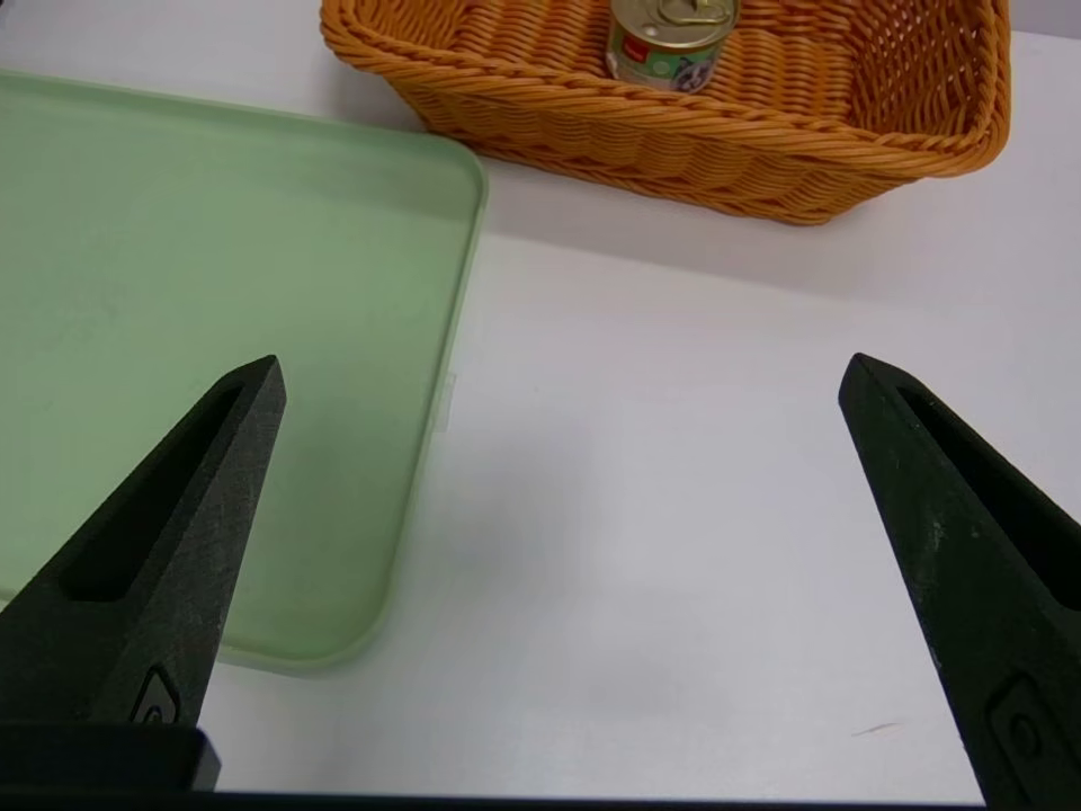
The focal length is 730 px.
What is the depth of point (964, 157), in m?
0.288
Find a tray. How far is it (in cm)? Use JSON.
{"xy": [57, 243], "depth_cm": 36.5}
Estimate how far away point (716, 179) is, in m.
0.351
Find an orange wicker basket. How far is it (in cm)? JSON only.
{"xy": [854, 105], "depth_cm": 39.6}
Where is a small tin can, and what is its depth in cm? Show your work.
Position in the image: (658, 37)
Opposite edges: (607, 46), (722, 46)
Span in the image = 722 - 607 = 115 px
Real span ≈ 5.8 cm
Distance = focal length * real span / span in the image = 730 * 5.8 / 115 = 36.8 cm
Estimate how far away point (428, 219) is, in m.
0.375
